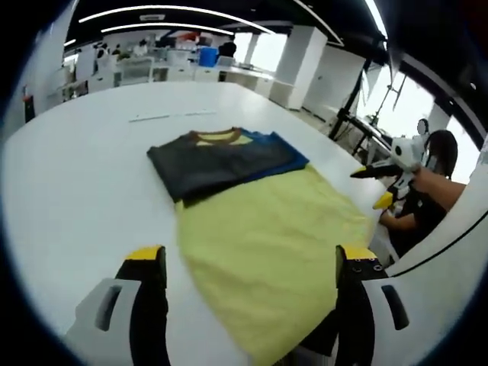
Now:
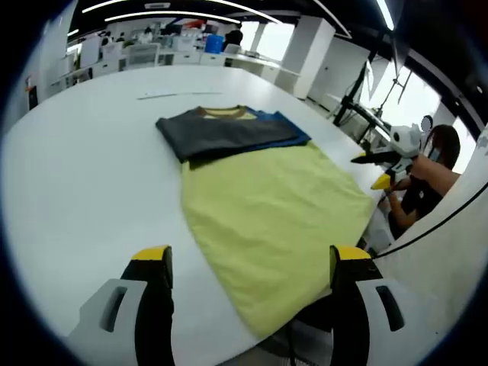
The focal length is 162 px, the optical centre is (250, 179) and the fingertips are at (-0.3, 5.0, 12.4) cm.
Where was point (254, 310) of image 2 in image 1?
[256, 344]
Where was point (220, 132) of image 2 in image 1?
[215, 162]
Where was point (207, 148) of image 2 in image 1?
[201, 184]
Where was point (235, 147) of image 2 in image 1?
[231, 180]
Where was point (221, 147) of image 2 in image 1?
[216, 181]
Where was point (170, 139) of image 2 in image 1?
[162, 173]
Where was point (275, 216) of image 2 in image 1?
[274, 254]
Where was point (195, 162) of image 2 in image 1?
[189, 200]
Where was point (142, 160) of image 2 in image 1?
[135, 197]
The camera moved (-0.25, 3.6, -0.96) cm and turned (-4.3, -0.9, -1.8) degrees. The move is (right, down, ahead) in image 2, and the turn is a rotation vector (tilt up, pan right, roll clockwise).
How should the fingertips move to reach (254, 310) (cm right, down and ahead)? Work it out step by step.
Match in image 1: (256, 344)
Lens distortion: too large to triangulate
Depth by eye ≈ 12.5 cm
Right of the camera ≈ 0.4 cm
Down from the camera ≈ 13.2 cm
From the fingertips = (right, down, depth) - fingertips = (0.4, 13.2, 12.5) - (-0.3, 5.0, 12.4) = (0.7, 8.2, 0.1) cm
Between the fingers? no
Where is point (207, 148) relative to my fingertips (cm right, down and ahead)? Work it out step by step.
Match in image 1: (201, 184)
Lens distortion: too large to triangulate
Depth by eye ≈ 24.6 cm
Right of the camera ≈ -6.8 cm
Down from the camera ≈ -5.0 cm
From the fingertips = (right, down, depth) - fingertips = (-6.8, -5.0, 24.6) - (-0.3, 5.0, 12.4) = (-6.5, -10.0, 12.2) cm
Between the fingers? no
